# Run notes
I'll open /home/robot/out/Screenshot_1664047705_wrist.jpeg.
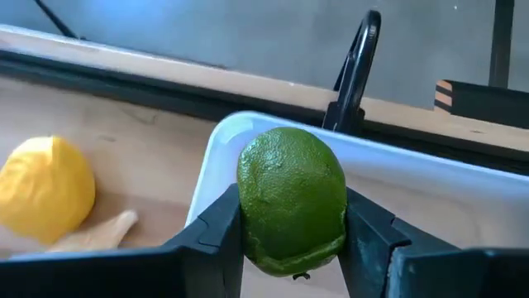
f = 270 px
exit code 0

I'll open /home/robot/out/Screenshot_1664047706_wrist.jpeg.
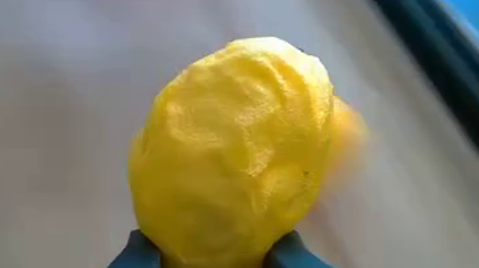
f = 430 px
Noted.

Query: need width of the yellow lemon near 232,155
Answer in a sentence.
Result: To fit around the yellow lemon near 232,155, the fingers should spread 0.058m.
